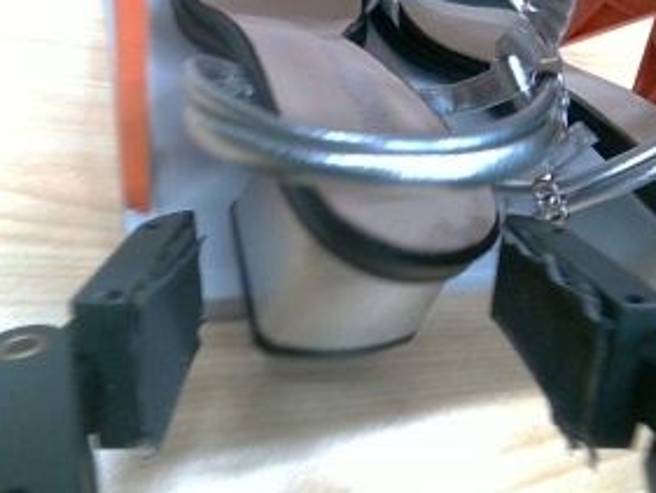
Compare the depth of pixel (568, 286) and pixel (78, 26). Which is farther?
pixel (78, 26)
Which one is deeper in the image, pixel (31, 157) or pixel (605, 417)?
pixel (31, 157)
What's the depth of pixel (241, 339) in this frame in mm? No need to be exact.
148 mm
What is the distance between pixel (241, 339) and pixel (78, 26), measured point to point in mm? No need to be exact.
142 mm
Which has the larger depth value, pixel (419, 31) or pixel (622, 286)?
pixel (419, 31)
